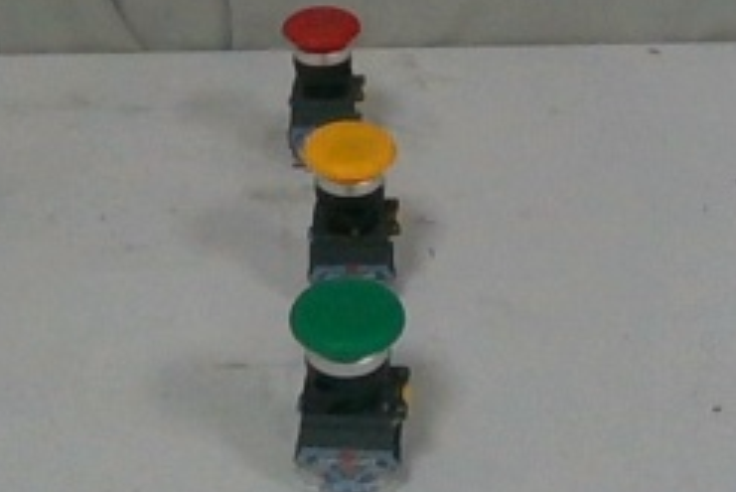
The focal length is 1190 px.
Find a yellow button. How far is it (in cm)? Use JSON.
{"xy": [347, 153], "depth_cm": 47.9}
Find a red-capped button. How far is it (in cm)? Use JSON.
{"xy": [320, 28], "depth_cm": 57.4}
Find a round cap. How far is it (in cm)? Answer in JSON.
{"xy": [347, 323], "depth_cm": 39.2}
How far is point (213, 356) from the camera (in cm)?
48.8
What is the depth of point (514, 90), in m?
0.663
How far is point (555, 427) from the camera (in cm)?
44.8
